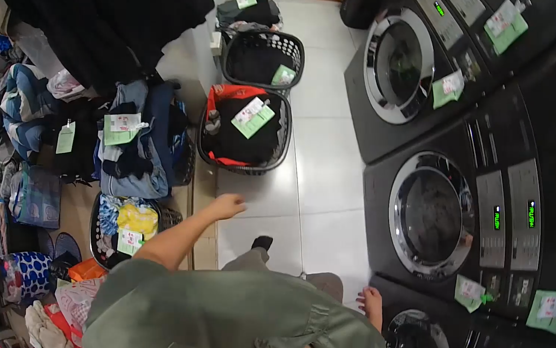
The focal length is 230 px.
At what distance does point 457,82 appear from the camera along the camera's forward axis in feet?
1.703

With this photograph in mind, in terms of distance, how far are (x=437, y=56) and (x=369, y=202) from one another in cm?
86.7

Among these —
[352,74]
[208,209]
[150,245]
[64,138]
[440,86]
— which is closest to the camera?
[150,245]

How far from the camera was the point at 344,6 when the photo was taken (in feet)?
4.944

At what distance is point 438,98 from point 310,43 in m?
1.166

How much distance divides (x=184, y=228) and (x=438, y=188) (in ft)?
3.483

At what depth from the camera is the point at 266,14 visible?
1.000 metres

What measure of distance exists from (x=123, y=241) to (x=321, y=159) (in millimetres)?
1154

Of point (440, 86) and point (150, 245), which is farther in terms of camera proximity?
point (440, 86)

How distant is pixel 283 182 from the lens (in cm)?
130.1

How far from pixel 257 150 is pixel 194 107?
342 millimetres

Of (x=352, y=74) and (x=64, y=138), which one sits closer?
(x=64, y=138)

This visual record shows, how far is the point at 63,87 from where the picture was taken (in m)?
0.635

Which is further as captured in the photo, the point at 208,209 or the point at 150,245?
the point at 208,209

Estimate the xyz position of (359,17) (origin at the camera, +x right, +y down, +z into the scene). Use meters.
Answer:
(0.712, -1.301, 1.511)

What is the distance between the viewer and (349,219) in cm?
134.6

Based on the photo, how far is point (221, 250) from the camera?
119.5 centimetres

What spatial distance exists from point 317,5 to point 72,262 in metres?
2.861

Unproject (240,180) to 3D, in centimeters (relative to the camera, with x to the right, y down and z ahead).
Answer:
(-21.2, 3.5, 127.8)

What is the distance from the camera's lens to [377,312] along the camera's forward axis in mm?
496

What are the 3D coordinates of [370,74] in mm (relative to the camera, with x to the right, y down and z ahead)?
(523, -544, 1115)

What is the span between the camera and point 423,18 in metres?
0.597

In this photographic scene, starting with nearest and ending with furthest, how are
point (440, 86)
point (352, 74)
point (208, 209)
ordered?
point (208, 209), point (440, 86), point (352, 74)
